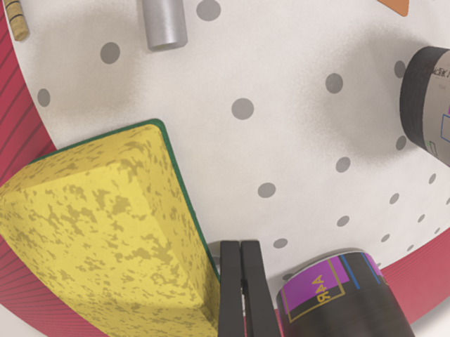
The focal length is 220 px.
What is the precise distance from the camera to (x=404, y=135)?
0.080 m

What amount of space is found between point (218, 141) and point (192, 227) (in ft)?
0.112

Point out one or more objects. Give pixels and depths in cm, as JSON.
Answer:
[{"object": "sponge", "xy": [116, 235], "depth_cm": 4.9}]

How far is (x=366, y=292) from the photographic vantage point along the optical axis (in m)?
0.084

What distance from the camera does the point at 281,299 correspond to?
11.6 centimetres

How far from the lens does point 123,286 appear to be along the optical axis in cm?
6.1

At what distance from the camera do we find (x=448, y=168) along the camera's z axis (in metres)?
0.092

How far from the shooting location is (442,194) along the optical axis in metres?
0.103

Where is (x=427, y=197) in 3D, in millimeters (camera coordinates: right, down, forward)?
(133, 19, 102)

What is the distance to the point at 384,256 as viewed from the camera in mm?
126

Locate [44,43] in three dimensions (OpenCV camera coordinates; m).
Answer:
(-0.068, -0.047, 0.054)

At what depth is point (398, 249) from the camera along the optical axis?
12.6cm

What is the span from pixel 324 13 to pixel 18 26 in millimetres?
110

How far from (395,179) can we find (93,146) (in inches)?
5.31
